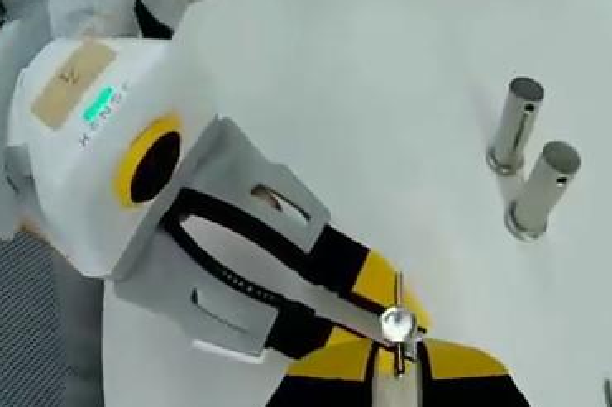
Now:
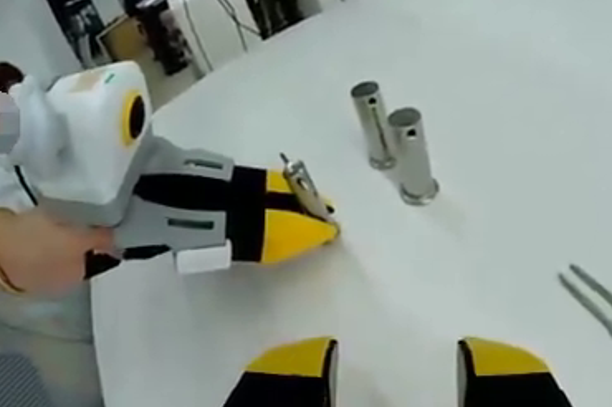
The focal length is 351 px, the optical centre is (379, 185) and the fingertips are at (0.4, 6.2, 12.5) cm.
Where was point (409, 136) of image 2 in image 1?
[557, 182]
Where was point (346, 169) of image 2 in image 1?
[463, 157]
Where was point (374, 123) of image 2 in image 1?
[521, 129]
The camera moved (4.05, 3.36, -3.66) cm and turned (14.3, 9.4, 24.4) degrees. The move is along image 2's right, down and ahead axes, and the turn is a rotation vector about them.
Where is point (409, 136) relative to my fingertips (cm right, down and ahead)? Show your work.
Same point in image 1: (557, 182)
Lens distortion: too large to triangulate
Estimated depth ~ 19.5 cm
Right of the camera = (x - centre x) * depth / focal length = (409 - 379) * 19.5 / 351 = 1.7 cm
Down from the camera = (y - centre y) * depth / focal length = (136 - 185) * 19.5 / 351 = -2.7 cm
From the fingertips = (right, down, depth) - fingertips = (1.7, -2.7, 19.5) - (0.4, 6.2, 12.5) = (1.3, -8.9, 7.0) cm
Is that point where the fingertips would close? no
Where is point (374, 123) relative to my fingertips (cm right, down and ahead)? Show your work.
Same point in image 1: (521, 129)
Lens distortion: small
Without the rotation = (521, 129) rotated by (-14.3, -9.4, -24.4) degrees = (441, 177)
Shift in x = 441 - 374 = 67 px
Pixels from centre = 441 - 379 = 62 px
Depth = (focal length * move right - pixels from centre * move ahead) / shift = (351 * 4.05 - 62 * (-3.66)) / 67 = (1421.55 - (-226.92)) / 67 = 1648.47 / 67 = 24.6 cm
Right of the camera = (x - centre x) * depth / focal length = (374 - 379) * 24.6 / 351 = -0.4 cm
Down from the camera = (y - centre y) * depth / focal length = (123 - 185) * 24.6 / 351 = -4.3 cm
From the fingertips = (right, down, depth) - fingertips = (-0.4, -4.3, 24.6) - (0.4, 6.2, 12.5) = (-0.8, -10.5, 12.1) cm
Is that point where the fingertips would close? no
